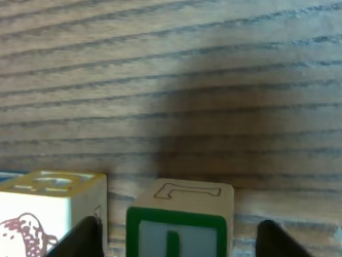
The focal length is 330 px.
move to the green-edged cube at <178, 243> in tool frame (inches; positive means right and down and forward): [-0.1, +0.0, -0.1]
